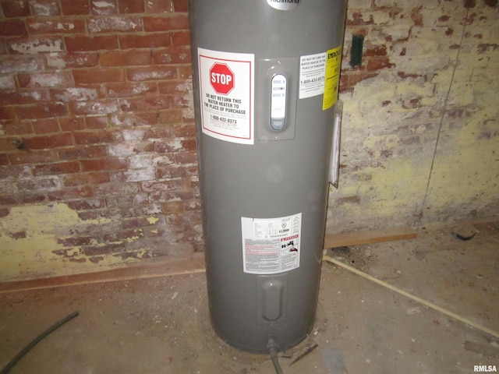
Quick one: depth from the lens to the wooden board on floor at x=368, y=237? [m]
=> Approximately 2.52 m
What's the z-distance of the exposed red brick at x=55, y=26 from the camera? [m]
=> Approximately 1.76 m
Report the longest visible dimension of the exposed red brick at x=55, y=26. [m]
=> Approximately 0.20 m
